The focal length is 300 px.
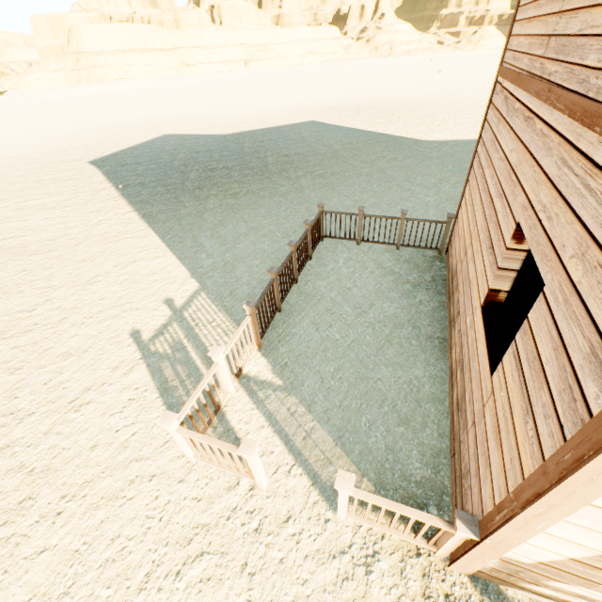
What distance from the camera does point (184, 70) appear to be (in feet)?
225

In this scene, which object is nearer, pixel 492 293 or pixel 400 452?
pixel 492 293

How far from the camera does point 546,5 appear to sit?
3312 mm

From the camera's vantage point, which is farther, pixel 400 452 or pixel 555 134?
pixel 400 452

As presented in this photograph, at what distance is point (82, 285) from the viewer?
727cm

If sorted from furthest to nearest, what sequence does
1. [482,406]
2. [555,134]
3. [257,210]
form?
[257,210] → [482,406] → [555,134]

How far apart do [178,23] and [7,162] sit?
9031 cm

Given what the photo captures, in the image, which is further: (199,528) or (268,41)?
(268,41)

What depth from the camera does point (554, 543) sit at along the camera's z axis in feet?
6.67

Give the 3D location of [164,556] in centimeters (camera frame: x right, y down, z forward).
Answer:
(-147, 275, 324)

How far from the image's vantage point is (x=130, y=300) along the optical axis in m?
6.70

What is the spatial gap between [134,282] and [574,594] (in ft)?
27.3

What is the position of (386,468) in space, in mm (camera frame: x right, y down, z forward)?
(1066, 2103, 3770)

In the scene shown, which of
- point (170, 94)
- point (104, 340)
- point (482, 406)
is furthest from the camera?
point (170, 94)

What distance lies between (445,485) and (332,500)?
1360mm

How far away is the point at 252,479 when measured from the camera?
11.9ft

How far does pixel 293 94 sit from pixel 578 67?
38.2 metres

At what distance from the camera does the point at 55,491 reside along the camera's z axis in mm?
3793

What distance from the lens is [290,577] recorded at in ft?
10.0

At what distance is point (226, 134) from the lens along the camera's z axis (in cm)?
1947

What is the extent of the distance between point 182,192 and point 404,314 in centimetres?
1002

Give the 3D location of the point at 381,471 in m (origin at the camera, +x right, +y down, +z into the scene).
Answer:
(1.00, 2.13, 3.75)

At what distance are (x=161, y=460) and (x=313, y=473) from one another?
203 cm
